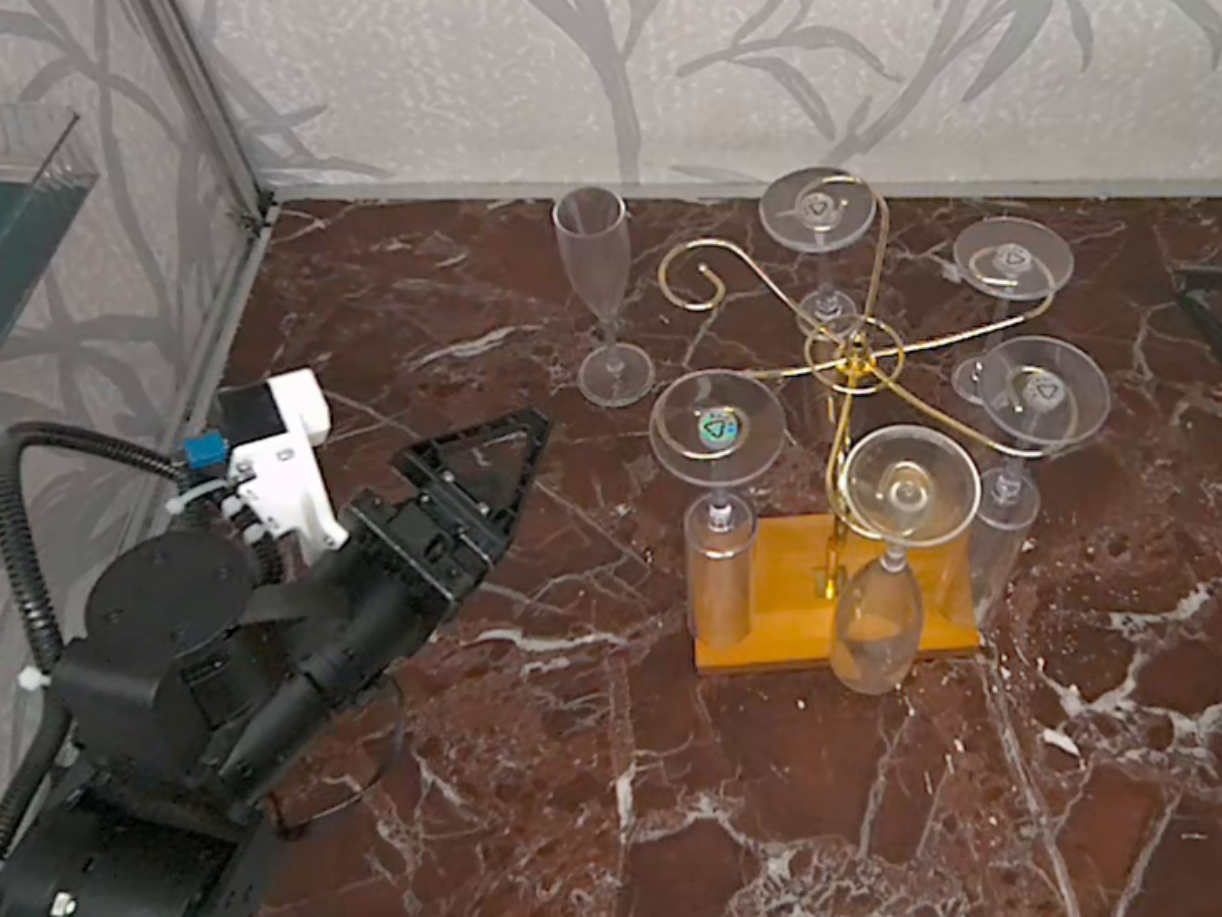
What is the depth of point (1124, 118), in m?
1.225
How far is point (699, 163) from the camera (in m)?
1.252
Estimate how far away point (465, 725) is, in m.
0.895
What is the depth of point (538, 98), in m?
1.193
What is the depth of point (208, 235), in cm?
121.7
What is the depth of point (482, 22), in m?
1.126
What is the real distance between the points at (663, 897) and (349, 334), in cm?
57.4
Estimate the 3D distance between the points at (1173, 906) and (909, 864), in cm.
17.7
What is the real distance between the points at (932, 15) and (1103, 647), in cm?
57.0
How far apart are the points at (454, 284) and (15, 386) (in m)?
0.373
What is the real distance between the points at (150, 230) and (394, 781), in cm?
55.5
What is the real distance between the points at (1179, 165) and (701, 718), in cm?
75.3
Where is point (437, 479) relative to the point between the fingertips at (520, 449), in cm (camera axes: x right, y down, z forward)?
-1.7, 0.2, -9.2
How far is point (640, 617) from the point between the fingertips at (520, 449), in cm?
36.2
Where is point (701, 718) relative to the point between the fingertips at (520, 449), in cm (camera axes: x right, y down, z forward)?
7.6, 23.0, 26.9
